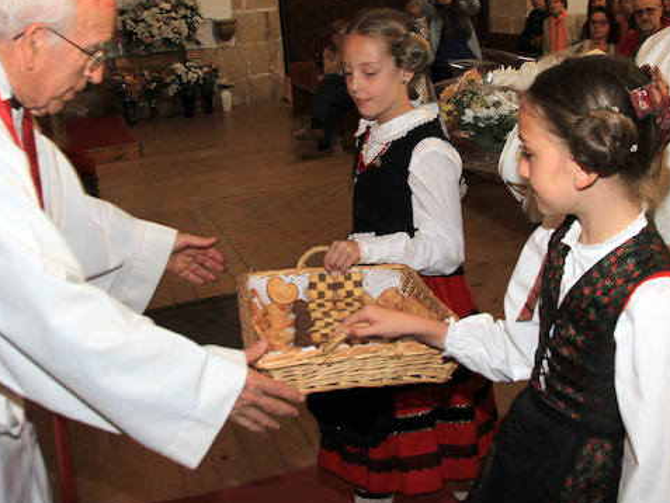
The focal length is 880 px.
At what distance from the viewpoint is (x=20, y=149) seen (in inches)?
62.5

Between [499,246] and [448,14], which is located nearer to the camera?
[499,246]

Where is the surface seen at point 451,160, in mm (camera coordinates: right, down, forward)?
(311, -243, 2356)

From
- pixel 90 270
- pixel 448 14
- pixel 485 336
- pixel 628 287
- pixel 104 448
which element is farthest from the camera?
pixel 448 14

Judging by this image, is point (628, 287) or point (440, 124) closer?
point (628, 287)

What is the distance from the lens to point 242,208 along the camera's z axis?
634 cm

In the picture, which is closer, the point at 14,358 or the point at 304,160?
the point at 14,358

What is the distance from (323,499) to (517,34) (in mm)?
9800

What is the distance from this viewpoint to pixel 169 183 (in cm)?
729

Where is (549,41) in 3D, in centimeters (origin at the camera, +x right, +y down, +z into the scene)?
(219, -214, 896)

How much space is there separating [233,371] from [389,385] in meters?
0.51

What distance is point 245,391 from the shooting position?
166 cm

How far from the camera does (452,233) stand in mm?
2343

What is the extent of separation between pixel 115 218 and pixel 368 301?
2.28 ft

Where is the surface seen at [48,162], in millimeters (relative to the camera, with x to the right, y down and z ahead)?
(-687, -214, 2108)

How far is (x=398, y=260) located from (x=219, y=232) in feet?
11.7

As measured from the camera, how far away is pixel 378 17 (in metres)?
2.34

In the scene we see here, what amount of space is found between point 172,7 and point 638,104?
10.1 meters

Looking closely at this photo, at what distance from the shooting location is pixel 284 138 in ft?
29.7

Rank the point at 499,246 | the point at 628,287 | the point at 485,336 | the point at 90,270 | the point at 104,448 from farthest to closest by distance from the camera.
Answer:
1. the point at 499,246
2. the point at 104,448
3. the point at 90,270
4. the point at 485,336
5. the point at 628,287

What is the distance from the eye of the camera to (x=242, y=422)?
1.68 metres

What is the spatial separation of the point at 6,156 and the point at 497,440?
1039 millimetres

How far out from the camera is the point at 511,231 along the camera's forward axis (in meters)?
5.59
